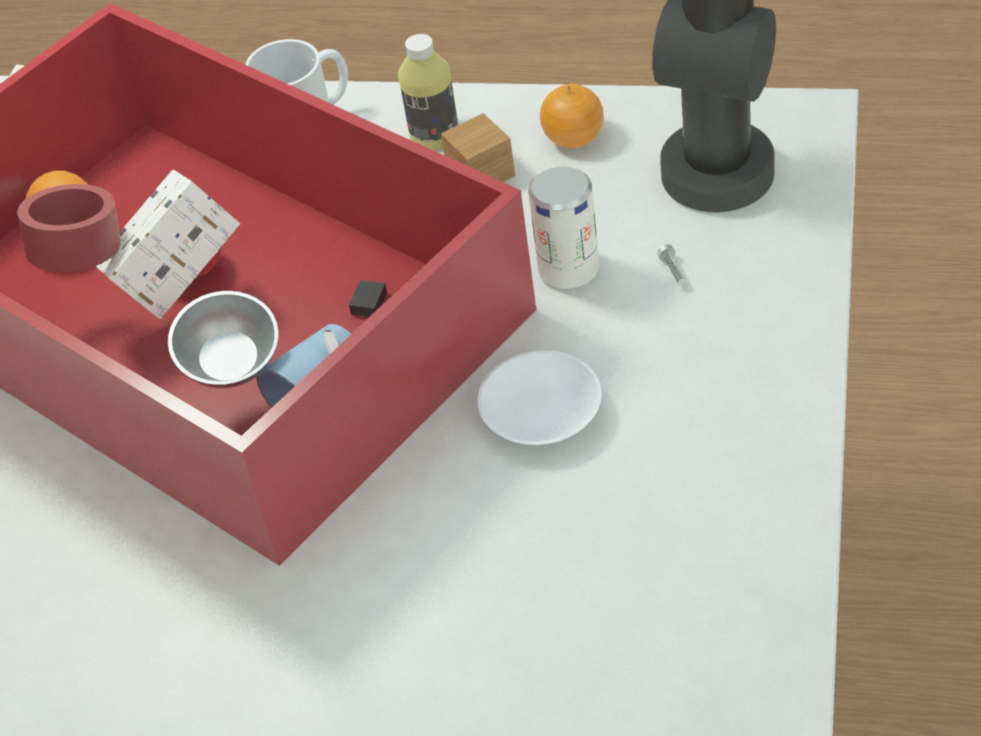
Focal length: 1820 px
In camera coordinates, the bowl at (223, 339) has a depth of 6.0 ft.
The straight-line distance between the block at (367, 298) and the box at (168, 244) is 0.7 ft.
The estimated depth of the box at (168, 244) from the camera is 6.1 ft.
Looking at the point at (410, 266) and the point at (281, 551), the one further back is the point at (410, 266).
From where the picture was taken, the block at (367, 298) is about 6.3 ft away.
